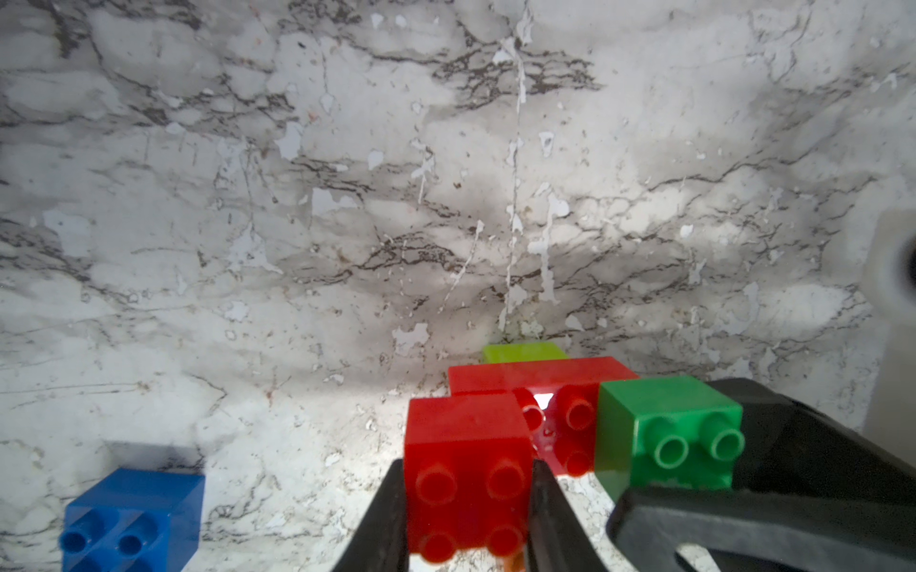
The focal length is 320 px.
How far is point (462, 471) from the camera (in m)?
0.075
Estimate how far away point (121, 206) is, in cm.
11.5
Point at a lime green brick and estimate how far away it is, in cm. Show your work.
Pixel: (539, 350)
Edge pixels: (483, 354), (561, 350)
Apparent size = sqrt((561 - 483)^2 + (354 - 350)^2) = 78 px
Actual size: about 3.1 cm
Distance from the camera = focal length * actual size / apparent size = 320 * 3.1 / 78 = 12.7 cm
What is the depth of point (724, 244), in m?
0.148
